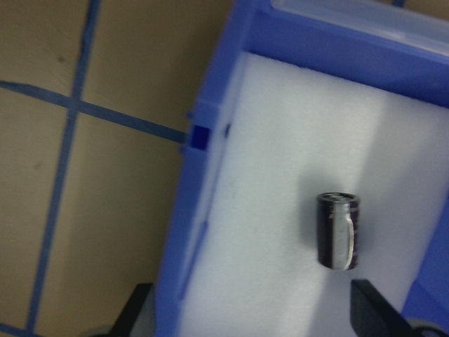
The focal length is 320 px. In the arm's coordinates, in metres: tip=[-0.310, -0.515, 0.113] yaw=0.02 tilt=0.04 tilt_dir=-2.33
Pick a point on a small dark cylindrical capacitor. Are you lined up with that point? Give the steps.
Small dark cylindrical capacitor: pixel (339, 229)
Where the gripper would land: (244, 219)
Offset right in the picture ≈ 0.074 m
Offset up in the picture ≈ -0.001 m
Picture right, in the arm's axes = (cos(yaw), sin(yaw)) = (cos(0.02), sin(0.02)) = (1.000, 0.020)
Picture up, in the arm's axes = (-sin(yaw), cos(yaw)) = (-0.020, 1.000)
Move = offset right * picture right + offset up * picture up = 0.074 * (1.000, 0.020) + (-0.001) * (-0.020, 1.000) = (0.074, 0.000) m
Goal = tip + move = (-0.310, -0.515) + (0.074, 0.000) = (-0.236, -0.515) m
Length of the move = sqrt(0.074^2 + 0.000^2) = 0.074 m
Lined up (within 0.02 m)? 0.074 >= 0.02, so no
